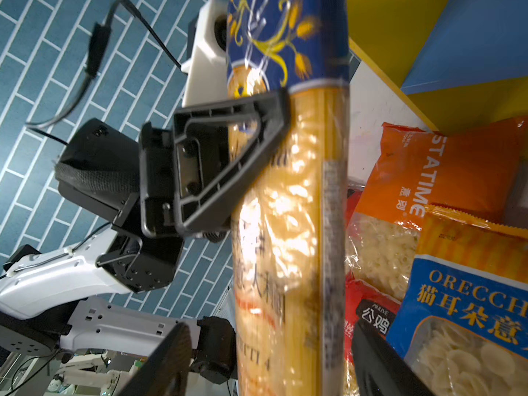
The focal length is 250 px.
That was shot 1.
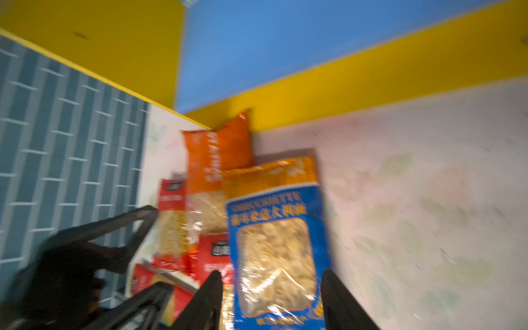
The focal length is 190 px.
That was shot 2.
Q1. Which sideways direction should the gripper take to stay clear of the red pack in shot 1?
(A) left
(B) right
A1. (A) left

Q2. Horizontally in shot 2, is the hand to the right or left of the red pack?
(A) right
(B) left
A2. (A) right

